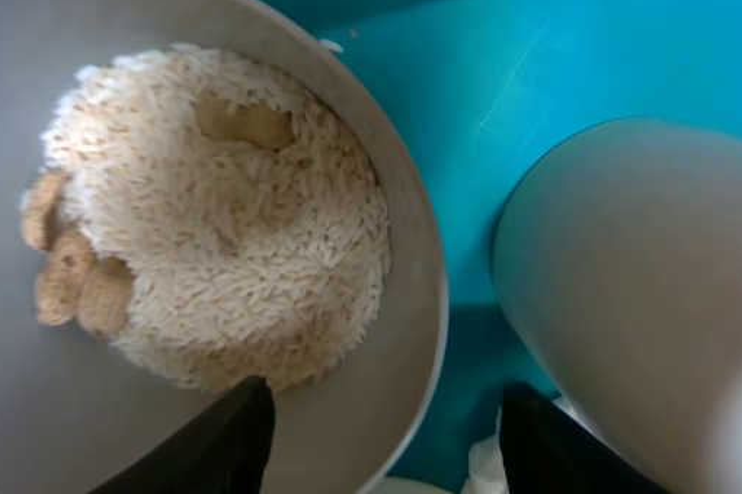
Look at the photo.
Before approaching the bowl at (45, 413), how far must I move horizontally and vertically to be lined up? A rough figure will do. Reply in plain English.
Roughly 0.08 m left and 0.02 m down.
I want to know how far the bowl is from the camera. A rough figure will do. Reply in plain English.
I'd estimate 0.11 m.
